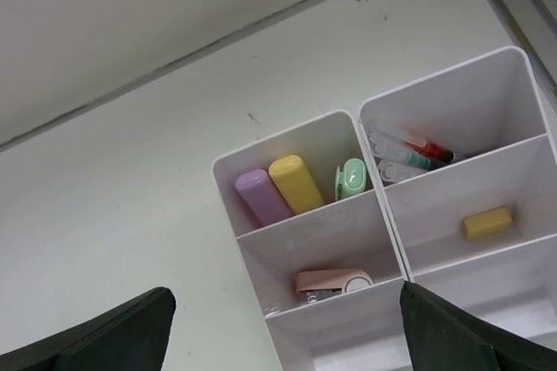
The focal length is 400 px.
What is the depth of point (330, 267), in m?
0.334
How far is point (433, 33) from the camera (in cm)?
39.4
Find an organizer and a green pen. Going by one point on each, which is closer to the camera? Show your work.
Organizer: at (531, 299), depth ≈ 29.0 cm
Green pen: at (351, 179), depth ≈ 24.0 cm
Depths: 24.0 < 29.0
Closer: green pen
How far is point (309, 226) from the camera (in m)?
0.262
